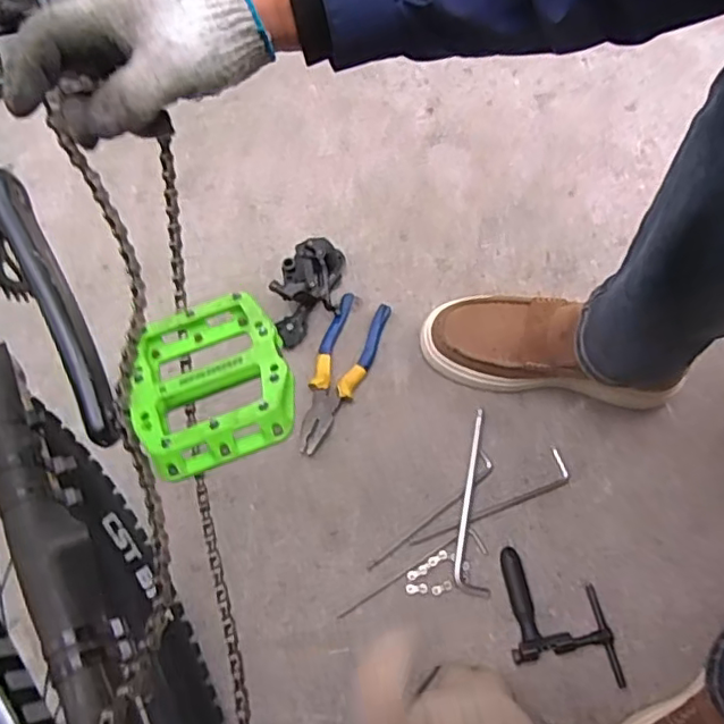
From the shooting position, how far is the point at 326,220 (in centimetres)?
82.3

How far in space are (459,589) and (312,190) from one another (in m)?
0.514

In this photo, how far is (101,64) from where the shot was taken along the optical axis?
40.5cm

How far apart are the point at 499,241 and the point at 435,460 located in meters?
0.292

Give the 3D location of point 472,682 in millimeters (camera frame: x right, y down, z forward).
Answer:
(98, 284, 576)

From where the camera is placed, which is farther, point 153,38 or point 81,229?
point 81,229

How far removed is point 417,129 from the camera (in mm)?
872

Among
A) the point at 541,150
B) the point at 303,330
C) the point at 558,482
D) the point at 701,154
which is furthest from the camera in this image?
the point at 541,150

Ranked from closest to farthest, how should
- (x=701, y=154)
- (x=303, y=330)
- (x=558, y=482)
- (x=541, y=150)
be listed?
(x=701, y=154)
(x=558, y=482)
(x=303, y=330)
(x=541, y=150)

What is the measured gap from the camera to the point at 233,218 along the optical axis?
0.834 m

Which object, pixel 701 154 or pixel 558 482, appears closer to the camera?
pixel 701 154

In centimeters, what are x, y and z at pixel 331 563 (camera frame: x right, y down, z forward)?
(-3.1, 20.8, 67.0)

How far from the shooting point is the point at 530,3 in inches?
16.30

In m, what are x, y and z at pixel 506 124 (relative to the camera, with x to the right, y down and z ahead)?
(0.193, -0.317, 0.866)

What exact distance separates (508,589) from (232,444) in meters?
0.387

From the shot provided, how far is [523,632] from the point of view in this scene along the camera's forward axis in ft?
2.033

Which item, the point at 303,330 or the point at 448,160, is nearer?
the point at 303,330

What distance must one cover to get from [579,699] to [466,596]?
13.7cm

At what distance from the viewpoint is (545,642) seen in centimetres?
61.9

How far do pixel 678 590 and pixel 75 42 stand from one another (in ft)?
2.272

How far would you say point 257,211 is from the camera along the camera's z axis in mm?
833

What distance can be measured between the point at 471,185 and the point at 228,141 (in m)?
0.328

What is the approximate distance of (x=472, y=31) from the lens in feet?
1.415
